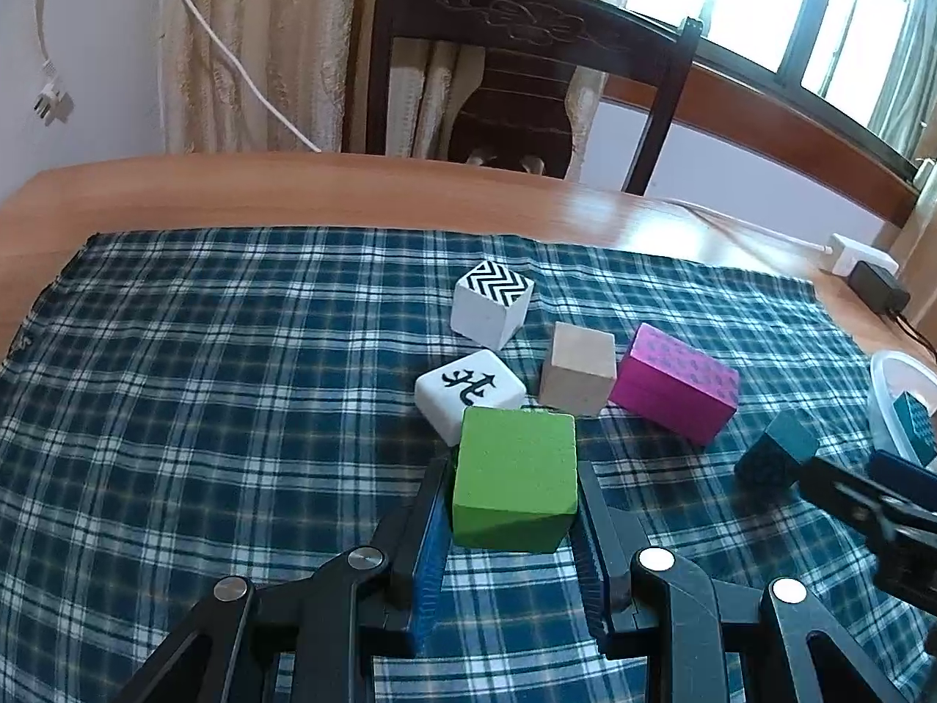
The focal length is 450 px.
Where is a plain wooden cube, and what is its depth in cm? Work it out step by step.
Pixel: (578, 368)
Edges: (544, 361), (615, 381)
Apparent size = √((615 - 544)² + (381 - 361)²) = 74 px
True size ≈ 3.3 cm
Depth = focal length × true size / apparent size = 450 × 3.3 / 74 = 20.1 cm
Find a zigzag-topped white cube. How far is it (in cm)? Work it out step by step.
Pixel: (494, 302)
Edges: (470, 339), (509, 268)
Apparent size = √((509 - 470)² + (339 - 268)²) = 81 px
True size ≈ 4.2 cm
Depth = focal length × true size / apparent size = 450 × 4.2 / 81 = 23.3 cm
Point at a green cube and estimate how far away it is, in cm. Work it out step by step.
Pixel: (516, 480)
Edges: (454, 476), (576, 484)
Apparent size = √((576 - 454)² + (484 - 476)²) = 122 px
True size ≈ 2.9 cm
Depth = focal length × true size / apparent size = 450 × 2.9 / 122 = 10.7 cm
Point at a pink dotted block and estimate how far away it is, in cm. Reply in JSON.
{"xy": [676, 383], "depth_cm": 20.0}
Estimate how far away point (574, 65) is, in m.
0.470
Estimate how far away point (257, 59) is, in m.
0.510
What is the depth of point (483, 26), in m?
0.431
